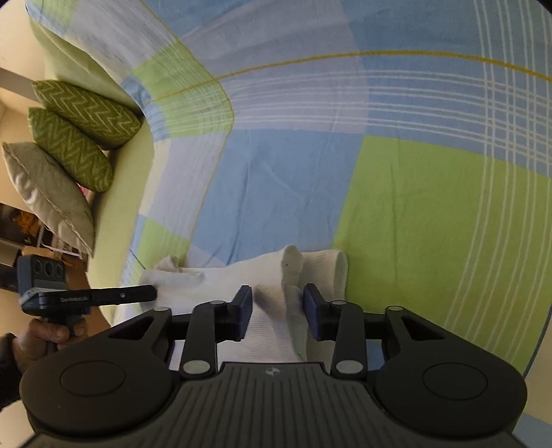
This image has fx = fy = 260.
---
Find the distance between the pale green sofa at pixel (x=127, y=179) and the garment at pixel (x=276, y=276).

Approximately 56 cm.

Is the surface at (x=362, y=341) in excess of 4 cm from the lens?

Yes.

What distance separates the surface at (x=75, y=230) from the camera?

Approximately 58 cm.

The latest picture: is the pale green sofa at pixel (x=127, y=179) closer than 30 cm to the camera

No.

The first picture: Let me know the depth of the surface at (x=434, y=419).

Approximately 3 cm.

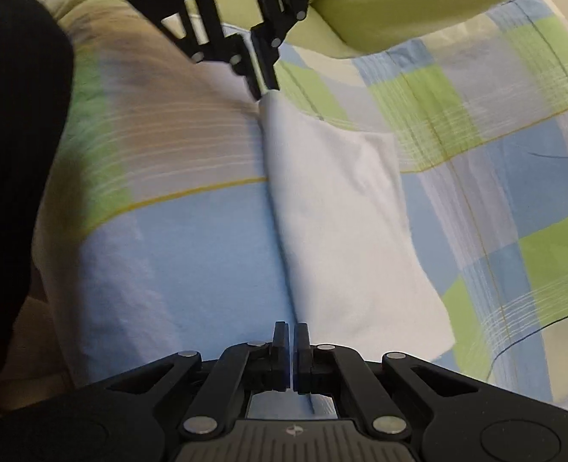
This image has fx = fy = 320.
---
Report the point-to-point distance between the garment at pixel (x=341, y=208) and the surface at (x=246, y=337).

Approximately 13 cm.

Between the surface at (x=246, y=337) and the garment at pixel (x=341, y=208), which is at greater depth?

The garment at pixel (x=341, y=208).

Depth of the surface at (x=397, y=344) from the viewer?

Approximately 21 cm.

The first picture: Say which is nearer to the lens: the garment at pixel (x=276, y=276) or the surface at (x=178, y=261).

The garment at pixel (x=276, y=276).

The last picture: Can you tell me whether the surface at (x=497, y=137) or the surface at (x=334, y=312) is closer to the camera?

The surface at (x=334, y=312).

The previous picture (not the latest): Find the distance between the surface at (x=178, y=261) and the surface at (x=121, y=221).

Approximately 32 cm.

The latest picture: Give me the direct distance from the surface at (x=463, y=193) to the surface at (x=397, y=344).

Approximately 35 cm.

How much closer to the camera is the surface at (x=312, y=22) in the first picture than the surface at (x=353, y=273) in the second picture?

7 cm.

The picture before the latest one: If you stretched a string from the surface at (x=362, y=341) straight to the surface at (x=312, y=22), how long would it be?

Approximately 21 cm.

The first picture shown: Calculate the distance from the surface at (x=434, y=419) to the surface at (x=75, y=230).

Approximately 82 cm.

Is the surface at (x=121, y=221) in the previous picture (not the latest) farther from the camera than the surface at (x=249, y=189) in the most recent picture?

Yes.

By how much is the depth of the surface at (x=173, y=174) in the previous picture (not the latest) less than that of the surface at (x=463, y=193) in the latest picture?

9 cm.

